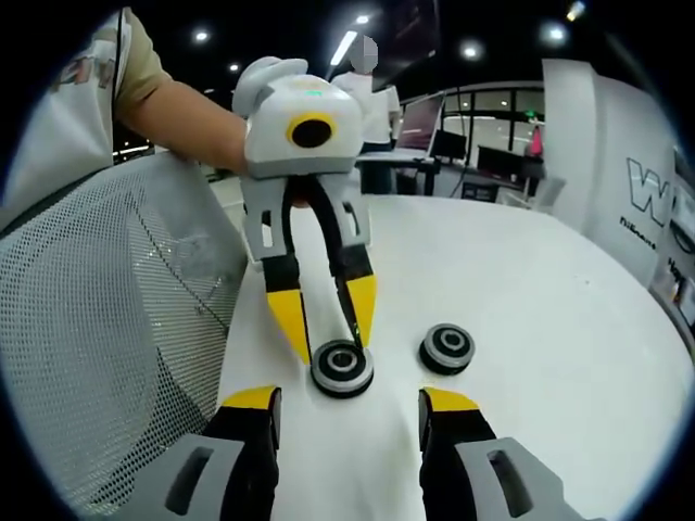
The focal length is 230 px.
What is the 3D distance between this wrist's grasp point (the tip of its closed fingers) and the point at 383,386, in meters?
0.034

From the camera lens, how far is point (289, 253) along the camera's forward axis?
5.47 inches

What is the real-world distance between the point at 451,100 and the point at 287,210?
470.6cm

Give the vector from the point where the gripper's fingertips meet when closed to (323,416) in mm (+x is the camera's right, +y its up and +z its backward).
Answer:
(-22, -29, -2)

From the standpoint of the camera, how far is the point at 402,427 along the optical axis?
0.121m

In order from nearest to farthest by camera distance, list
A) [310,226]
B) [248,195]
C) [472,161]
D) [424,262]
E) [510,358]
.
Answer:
[248,195] → [510,358] → [424,262] → [310,226] → [472,161]

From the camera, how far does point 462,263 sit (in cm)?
30.1

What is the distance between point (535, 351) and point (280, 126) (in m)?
0.279

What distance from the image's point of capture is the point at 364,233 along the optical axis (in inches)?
6.08

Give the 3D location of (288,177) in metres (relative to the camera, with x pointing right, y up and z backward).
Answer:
(-0.044, 0.070, -0.148)

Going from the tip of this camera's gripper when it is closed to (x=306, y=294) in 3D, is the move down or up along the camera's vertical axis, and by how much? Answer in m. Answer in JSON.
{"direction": "up", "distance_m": 0.042}

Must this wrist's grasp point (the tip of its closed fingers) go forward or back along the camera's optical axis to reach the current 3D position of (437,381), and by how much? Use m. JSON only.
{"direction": "forward", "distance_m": 0.024}

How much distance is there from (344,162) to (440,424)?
6.29 inches

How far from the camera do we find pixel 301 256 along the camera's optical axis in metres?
0.300

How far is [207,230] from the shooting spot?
246mm

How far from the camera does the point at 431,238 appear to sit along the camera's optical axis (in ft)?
1.211

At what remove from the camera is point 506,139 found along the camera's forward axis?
2336mm

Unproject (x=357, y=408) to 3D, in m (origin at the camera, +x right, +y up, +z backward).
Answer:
(0.005, -0.088, -0.134)

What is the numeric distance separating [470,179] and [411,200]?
61.48 inches

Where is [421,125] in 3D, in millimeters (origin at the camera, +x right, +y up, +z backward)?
(239, 502, -621)

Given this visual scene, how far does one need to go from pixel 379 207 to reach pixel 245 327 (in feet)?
1.313

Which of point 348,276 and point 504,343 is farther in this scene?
point 504,343

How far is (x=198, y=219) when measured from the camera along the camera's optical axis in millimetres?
232

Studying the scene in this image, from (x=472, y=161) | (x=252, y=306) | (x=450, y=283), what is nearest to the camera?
(x=252, y=306)

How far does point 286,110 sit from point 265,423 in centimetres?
14.8

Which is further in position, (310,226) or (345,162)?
(310,226)

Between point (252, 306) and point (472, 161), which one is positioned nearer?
point (252, 306)
